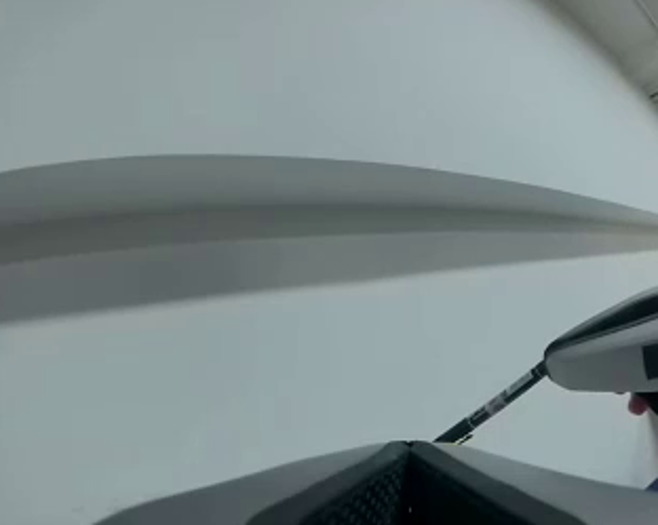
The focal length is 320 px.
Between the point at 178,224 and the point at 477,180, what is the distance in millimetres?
541

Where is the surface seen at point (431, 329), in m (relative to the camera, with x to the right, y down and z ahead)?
(0.202, 0.136, 0.603)

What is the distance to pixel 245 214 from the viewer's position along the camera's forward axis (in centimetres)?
56.6

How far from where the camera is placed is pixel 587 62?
1.22 meters

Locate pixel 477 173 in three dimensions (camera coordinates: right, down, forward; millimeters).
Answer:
(272, -173, 546)

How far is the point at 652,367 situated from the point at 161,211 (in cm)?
61.9

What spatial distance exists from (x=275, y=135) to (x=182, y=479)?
511 mm

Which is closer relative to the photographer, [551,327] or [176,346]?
[176,346]

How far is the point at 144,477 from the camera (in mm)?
400

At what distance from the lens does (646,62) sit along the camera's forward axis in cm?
162.6

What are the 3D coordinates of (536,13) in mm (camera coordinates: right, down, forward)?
(925, -1269, 1138)

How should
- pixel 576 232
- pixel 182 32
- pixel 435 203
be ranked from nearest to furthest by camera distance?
pixel 182 32
pixel 435 203
pixel 576 232

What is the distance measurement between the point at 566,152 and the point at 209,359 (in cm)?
99.9

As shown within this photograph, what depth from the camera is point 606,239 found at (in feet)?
3.15

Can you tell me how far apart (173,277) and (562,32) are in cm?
202.1

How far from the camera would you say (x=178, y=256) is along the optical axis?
1.685 feet

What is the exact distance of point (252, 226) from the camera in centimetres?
56.3

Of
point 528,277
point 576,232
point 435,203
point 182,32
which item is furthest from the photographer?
point 576,232

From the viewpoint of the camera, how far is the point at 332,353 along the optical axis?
53.7 cm

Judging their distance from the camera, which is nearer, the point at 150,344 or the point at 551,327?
the point at 150,344

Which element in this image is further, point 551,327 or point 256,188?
point 551,327

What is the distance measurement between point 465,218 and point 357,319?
383 mm

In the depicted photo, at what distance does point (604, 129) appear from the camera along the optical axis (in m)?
0.95
